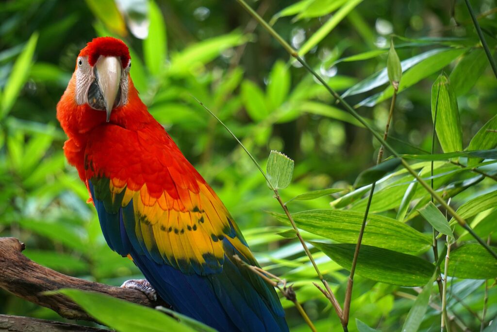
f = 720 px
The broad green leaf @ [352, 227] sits 88 centimetres from the camera.
